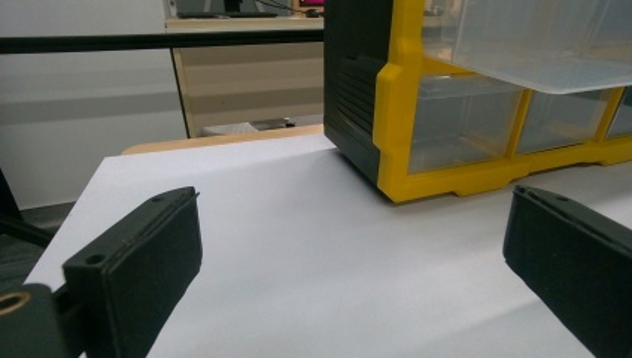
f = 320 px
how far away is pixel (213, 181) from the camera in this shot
0.320 m
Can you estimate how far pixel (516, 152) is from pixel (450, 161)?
0.077 m
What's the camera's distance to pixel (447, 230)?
0.245 m
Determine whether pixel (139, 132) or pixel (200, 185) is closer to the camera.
Pixel (200, 185)
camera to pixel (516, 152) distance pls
0.307 m
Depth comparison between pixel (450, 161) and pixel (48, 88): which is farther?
Pixel (48, 88)
